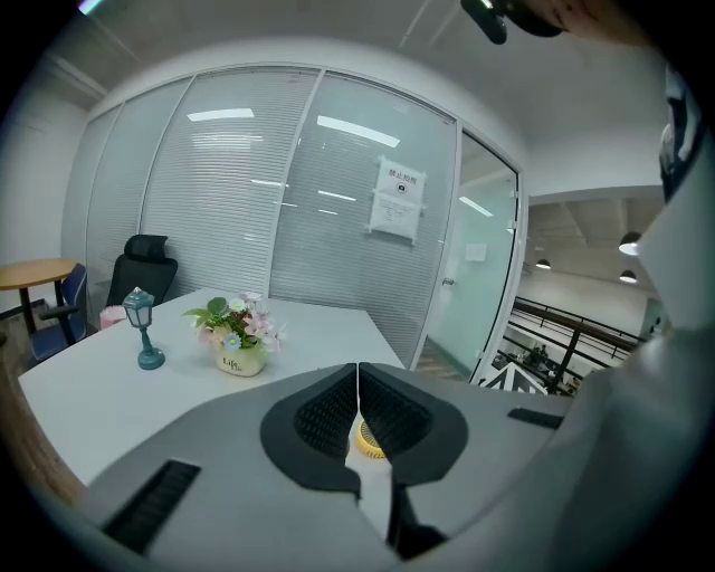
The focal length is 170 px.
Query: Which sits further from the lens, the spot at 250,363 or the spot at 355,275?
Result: spot at 355,275
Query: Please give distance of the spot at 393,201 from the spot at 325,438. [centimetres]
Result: 111.2
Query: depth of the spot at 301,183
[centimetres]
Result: 86.1
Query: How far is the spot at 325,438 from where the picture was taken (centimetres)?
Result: 6.4
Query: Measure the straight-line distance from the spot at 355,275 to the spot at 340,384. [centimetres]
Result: 94.4
